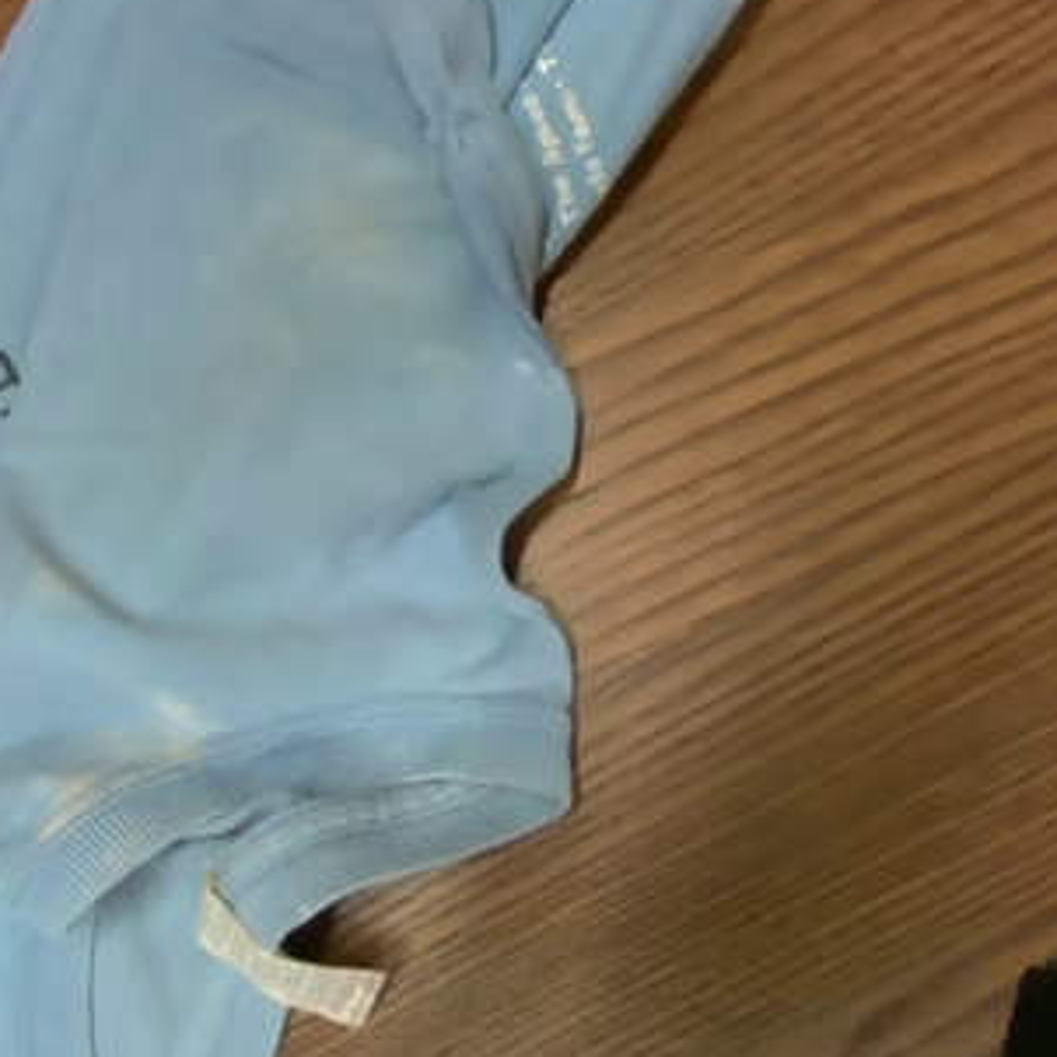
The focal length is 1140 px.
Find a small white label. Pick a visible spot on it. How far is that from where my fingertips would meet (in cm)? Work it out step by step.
Where the fingertips would meet: pixel (474, 1018), depth ~ 9.5 cm
Small white label: pixel (299, 967), depth ~ 26.4 cm
Forward = object depth - fingertip depth = 26.4 - 9.5 = 16.9 cm
Right of the fingertips ~ -4.1 cm
Down from the fingertips ~ 5.1 cm
Straight-line distance = sqrt(forward**2 + right**2 + down**2) = sqrt(16.9**2 + (-4.1)**2 + 5.1**2) = 18.1 cm
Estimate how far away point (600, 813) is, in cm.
26.2
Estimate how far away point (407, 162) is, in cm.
27.8
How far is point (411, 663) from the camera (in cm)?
27.0
